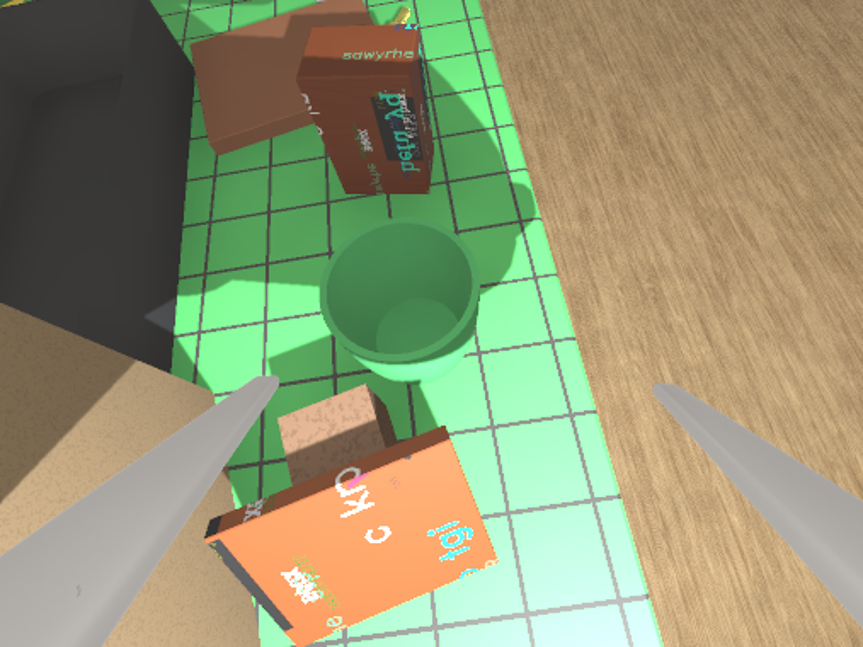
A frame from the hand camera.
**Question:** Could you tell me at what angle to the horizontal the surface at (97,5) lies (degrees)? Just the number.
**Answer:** 90

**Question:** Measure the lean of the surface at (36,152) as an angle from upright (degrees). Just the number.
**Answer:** 90

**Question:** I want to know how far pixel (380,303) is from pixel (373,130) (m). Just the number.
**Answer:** 0.095

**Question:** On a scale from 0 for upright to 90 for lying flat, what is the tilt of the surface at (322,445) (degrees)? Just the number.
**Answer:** 90

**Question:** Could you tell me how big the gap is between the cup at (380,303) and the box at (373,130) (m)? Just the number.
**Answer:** 0.066

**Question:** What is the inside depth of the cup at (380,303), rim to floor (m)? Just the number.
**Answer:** 0.063

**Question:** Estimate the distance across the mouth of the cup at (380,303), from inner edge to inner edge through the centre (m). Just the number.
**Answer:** 0.062

